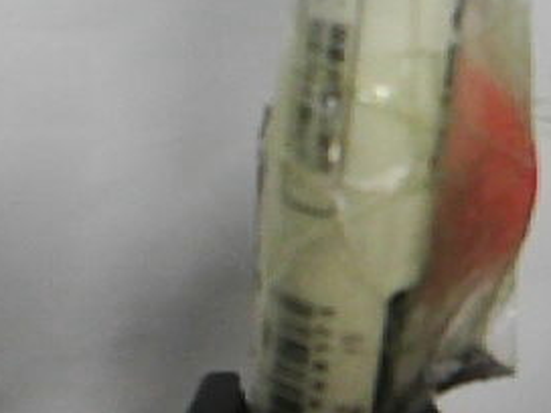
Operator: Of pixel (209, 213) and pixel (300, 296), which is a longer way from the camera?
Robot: pixel (209, 213)
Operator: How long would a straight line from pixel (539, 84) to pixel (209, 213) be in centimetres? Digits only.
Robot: 6.6
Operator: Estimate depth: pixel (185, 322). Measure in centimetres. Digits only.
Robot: 18.3
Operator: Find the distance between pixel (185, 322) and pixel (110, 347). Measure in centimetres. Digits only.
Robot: 1.4
